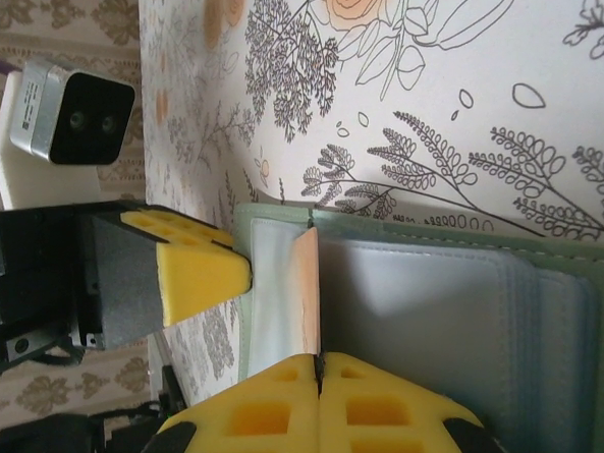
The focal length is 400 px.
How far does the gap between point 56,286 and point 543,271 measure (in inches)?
7.31

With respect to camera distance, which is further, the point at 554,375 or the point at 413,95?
the point at 413,95

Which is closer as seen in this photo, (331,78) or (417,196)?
(417,196)

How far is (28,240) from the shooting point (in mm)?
161

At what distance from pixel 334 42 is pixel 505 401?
103 millimetres

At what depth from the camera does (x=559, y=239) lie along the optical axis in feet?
0.208

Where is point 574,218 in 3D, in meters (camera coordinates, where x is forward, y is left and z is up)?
(0.061, -0.043, 0.001)

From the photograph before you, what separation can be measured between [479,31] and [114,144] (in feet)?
0.586

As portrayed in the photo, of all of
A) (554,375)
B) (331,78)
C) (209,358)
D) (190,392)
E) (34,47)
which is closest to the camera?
(554,375)

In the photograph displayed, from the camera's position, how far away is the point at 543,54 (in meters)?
0.063

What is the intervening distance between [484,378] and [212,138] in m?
0.210

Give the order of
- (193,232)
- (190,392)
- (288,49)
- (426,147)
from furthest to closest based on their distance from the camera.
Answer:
1. (190,392)
2. (193,232)
3. (288,49)
4. (426,147)

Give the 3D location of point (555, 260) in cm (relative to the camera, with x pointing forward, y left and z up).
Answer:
(6.4, -4.2, -0.6)

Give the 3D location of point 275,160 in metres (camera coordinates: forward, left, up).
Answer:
(0.163, 0.011, 0.027)

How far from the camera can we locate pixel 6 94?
0.581 feet

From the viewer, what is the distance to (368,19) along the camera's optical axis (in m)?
0.103

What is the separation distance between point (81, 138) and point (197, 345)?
0.203m

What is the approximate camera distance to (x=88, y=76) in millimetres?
170

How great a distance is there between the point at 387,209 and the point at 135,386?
28.63 inches

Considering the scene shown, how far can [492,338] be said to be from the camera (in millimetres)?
69

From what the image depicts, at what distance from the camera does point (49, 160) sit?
0.559ft

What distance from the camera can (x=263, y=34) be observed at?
164 mm
